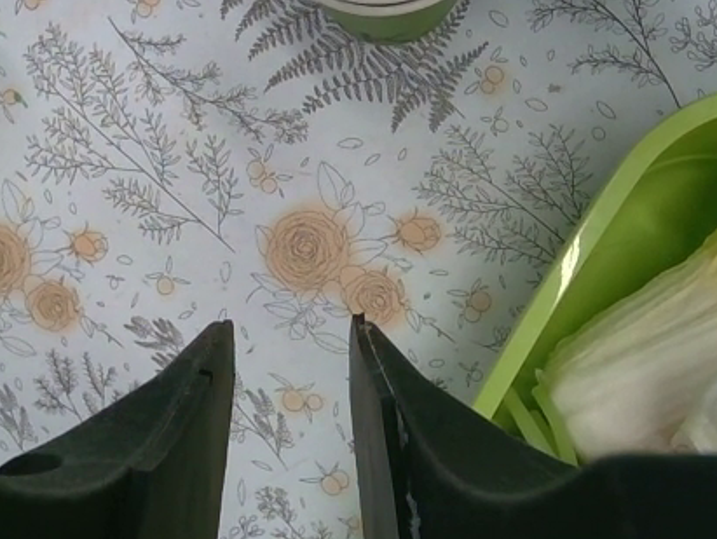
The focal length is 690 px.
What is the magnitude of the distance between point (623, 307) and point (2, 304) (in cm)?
31.0

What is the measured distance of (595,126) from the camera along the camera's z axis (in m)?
0.33

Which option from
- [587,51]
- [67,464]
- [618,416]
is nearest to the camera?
[67,464]

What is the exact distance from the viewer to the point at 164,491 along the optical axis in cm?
7.4

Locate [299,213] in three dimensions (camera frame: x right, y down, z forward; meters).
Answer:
(-0.030, -0.028, 0.345)

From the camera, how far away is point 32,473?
0.225ft

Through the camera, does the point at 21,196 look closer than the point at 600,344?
No

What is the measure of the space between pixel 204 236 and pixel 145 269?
0.04 metres

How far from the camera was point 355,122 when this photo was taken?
340mm

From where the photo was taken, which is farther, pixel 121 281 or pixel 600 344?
pixel 121 281

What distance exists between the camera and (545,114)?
334 mm

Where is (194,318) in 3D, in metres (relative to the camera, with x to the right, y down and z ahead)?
(-0.086, 0.025, 0.353)

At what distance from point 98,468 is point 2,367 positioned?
338 mm

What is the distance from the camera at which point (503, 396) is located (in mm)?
266

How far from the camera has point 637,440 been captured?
26.5 centimetres

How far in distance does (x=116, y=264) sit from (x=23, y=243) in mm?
54

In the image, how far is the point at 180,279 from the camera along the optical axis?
35.2 cm

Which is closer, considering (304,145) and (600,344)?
(600,344)

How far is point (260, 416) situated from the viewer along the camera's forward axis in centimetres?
35.5

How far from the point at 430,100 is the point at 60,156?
0.20 meters

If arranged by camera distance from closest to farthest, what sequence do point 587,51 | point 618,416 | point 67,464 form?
point 67,464
point 618,416
point 587,51

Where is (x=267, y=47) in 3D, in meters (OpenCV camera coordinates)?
(-0.046, -0.112, 0.339)

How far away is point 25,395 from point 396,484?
0.34 metres
